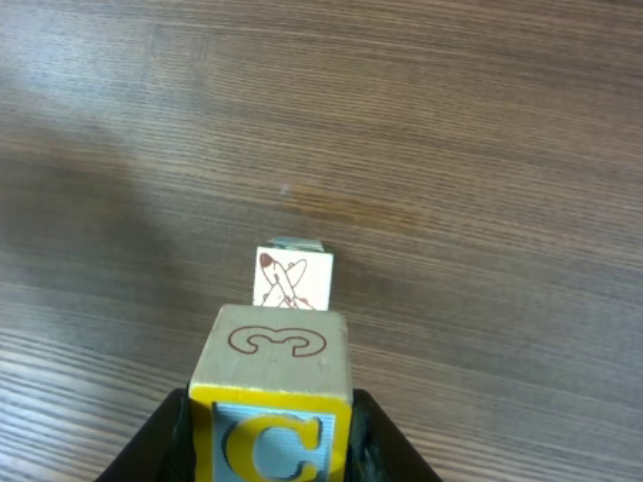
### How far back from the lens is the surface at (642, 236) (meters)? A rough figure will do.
0.30 m or so.

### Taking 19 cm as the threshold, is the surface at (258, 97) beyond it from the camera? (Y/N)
Y

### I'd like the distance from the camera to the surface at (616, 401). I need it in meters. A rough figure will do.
It's roughly 0.31 m from the lens.

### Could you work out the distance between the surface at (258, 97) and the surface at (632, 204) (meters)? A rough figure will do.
I'd say 0.24 m.

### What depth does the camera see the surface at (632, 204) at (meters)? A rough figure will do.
Close to 0.30 m.

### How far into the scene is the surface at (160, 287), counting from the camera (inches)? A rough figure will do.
The surface at (160, 287) sits about 12 in away.

